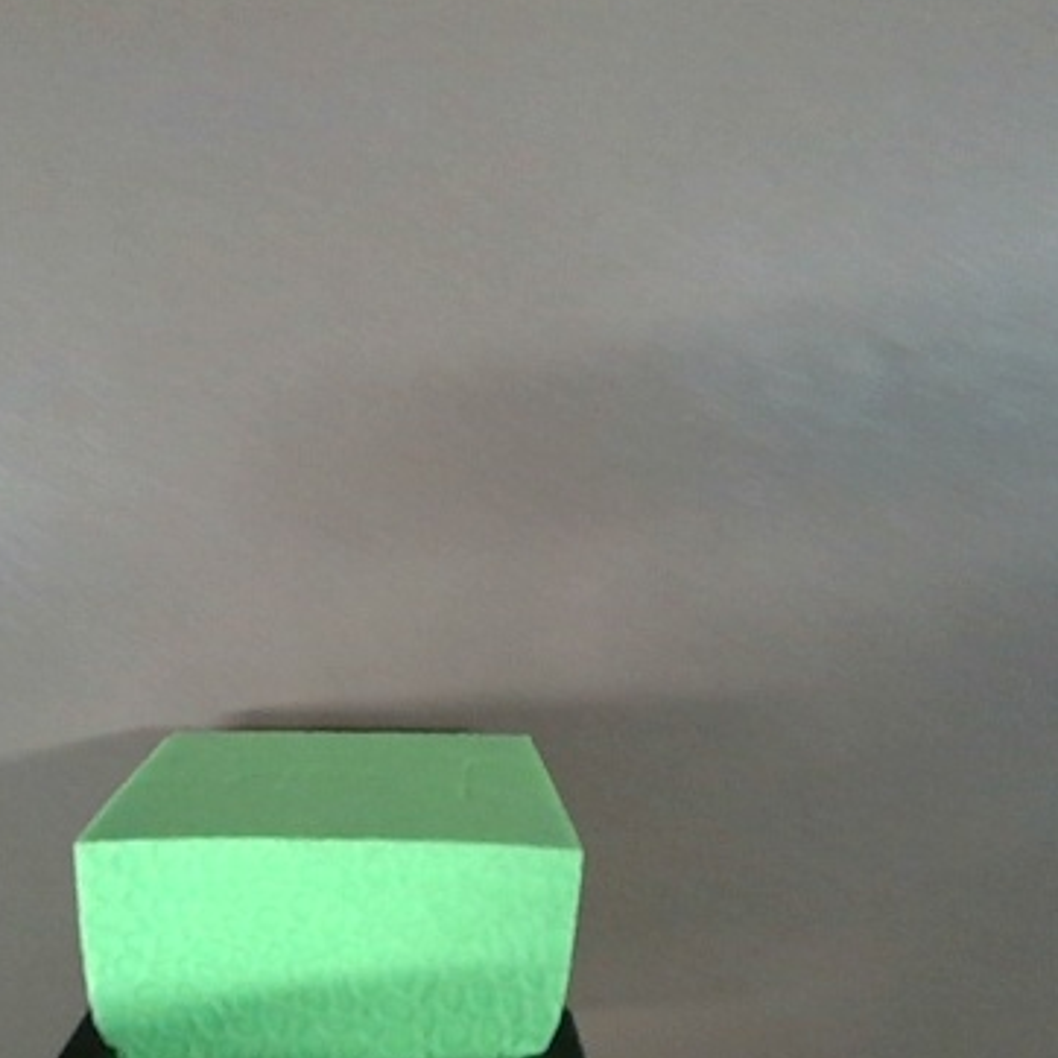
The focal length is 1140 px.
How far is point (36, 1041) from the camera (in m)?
0.213
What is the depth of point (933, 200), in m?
0.195
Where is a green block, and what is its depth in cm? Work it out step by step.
Position in the image: (328, 916)
Endpoints: (94, 1015), (556, 1015)
Apparent size = 556 - 94 = 462 px
True size ≈ 5.6 cm
Distance from the camera = focal length · true size / apparent size = 1140 · 5.6 / 462 = 13.8 cm
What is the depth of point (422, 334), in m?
0.195
